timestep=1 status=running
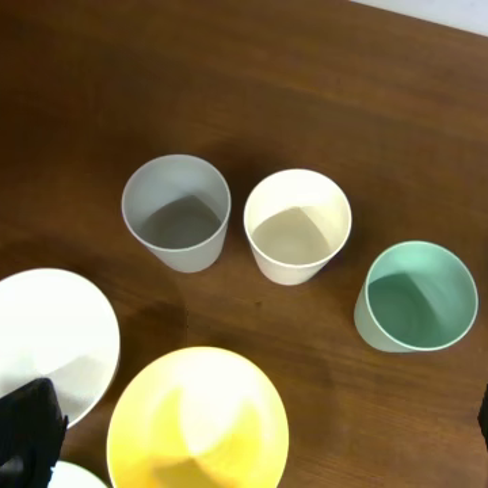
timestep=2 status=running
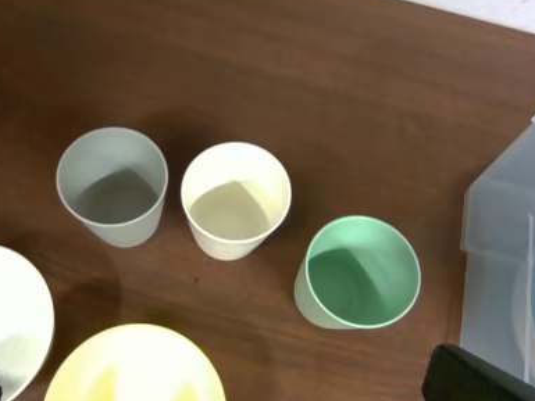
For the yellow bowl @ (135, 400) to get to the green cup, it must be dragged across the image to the right.
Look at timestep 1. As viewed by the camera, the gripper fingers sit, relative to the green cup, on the left.
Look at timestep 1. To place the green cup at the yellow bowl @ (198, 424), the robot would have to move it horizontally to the left in the image.
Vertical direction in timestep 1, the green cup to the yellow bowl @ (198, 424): down.
